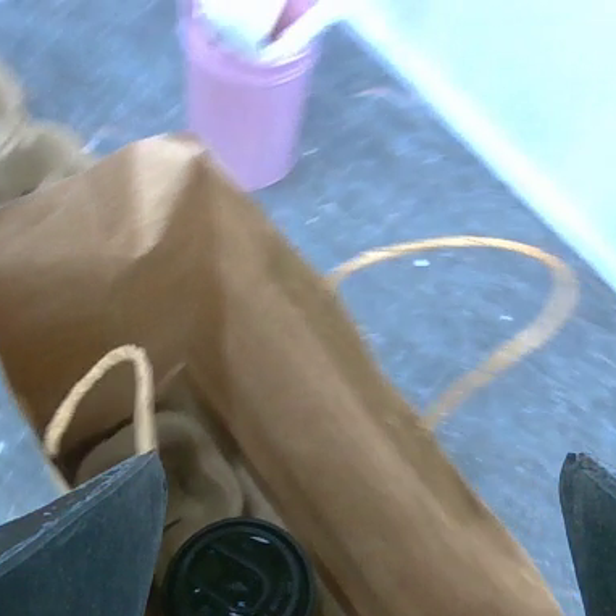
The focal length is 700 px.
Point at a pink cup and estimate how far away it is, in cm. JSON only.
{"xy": [245, 95], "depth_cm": 54.6}
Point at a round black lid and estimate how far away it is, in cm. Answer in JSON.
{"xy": [237, 581], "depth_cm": 40.3}
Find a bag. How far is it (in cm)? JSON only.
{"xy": [137, 258], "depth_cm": 33.1}
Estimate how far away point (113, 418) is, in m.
0.484
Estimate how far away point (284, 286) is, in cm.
33.2
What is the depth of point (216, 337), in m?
0.435
